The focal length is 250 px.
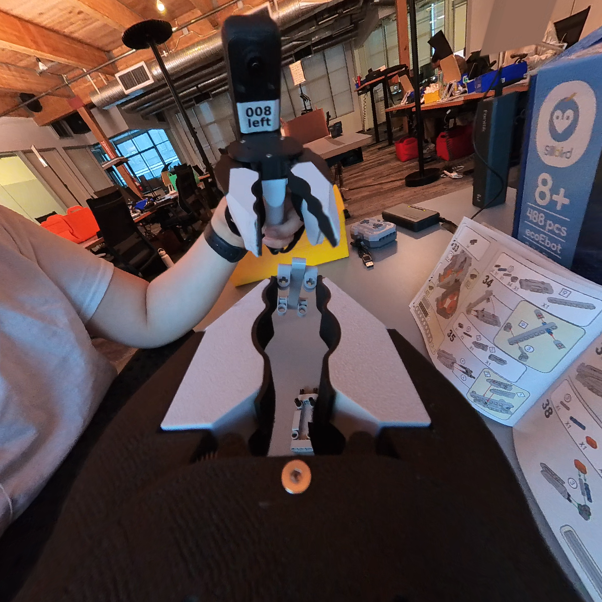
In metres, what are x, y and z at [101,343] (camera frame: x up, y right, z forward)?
(-0.328, -1.533, 1.937)

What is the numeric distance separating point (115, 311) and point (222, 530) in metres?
0.417

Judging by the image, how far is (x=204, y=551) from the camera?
41mm

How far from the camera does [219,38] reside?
16.129ft

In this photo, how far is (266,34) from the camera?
187mm

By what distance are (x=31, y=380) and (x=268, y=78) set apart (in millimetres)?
395

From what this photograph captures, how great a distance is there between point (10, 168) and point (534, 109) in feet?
25.170

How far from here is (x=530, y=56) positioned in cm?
188.4

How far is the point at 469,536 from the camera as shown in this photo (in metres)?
0.043

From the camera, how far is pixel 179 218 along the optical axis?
134.30 inches

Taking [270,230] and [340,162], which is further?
[340,162]

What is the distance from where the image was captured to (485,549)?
4.1cm

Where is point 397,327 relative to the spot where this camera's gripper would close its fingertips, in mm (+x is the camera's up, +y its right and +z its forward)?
(-48, 126, 173)

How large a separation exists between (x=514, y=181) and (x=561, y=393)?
2772 millimetres

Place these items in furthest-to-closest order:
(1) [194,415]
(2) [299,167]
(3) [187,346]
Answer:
(2) [299,167], (3) [187,346], (1) [194,415]

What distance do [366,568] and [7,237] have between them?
45.6 centimetres

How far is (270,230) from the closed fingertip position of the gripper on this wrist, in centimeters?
14.1

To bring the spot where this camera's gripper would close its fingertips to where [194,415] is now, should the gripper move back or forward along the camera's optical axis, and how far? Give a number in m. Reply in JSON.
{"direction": "back", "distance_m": 0.088}

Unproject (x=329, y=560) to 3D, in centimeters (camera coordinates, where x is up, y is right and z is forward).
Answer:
(-4.1, 0.5, 4.0)

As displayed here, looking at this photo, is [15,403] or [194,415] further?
[15,403]

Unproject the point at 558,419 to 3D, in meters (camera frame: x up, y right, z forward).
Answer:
(-0.075, 0.162, 0.158)

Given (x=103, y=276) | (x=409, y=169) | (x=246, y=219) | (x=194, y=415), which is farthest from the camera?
(x=409, y=169)

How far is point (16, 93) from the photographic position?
4.951 m

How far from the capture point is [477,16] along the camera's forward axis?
4.708 meters

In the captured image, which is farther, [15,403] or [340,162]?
[340,162]

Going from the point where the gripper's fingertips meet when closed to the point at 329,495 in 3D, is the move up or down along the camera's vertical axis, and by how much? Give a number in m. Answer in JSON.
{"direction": "down", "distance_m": 0.050}

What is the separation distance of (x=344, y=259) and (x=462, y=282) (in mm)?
288
